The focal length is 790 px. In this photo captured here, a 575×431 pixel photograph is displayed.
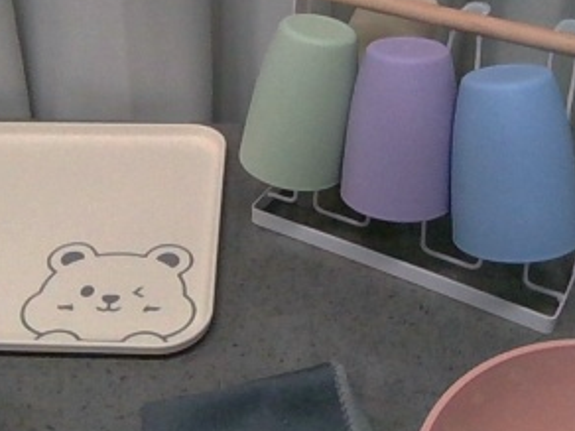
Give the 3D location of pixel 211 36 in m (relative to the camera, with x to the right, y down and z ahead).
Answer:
(-0.071, -0.167, 0.717)

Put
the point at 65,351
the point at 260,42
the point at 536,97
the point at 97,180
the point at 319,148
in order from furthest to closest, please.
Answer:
the point at 260,42 → the point at 97,180 → the point at 319,148 → the point at 65,351 → the point at 536,97

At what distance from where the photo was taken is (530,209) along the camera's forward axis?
1.549 feet

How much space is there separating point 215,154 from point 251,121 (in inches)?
5.60

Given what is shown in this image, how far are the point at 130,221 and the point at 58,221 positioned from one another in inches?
2.27

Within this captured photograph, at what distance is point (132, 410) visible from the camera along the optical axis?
467mm

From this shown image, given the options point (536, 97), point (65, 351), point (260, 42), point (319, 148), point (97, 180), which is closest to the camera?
point (536, 97)

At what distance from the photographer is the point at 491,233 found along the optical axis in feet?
1.591

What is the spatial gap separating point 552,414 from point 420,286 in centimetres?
17.6

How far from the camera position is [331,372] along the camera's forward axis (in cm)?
47.9

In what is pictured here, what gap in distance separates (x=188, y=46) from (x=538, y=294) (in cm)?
36.4

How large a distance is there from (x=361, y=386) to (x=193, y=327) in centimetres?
11.2

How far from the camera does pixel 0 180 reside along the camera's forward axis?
65.3 centimetres

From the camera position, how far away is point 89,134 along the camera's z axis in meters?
0.714

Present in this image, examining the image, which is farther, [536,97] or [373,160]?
[373,160]

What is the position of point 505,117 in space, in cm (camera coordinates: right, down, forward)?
(12.4, -5.7, 45.7)

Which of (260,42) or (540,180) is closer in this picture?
(540,180)

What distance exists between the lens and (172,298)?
1.783ft

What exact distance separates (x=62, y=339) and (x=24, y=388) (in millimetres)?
42

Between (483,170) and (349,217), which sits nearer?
(483,170)

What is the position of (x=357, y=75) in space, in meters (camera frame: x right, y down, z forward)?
(0.046, -0.093, 0.516)

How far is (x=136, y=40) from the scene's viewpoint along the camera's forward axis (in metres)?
0.686

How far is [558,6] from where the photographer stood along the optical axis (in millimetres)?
681
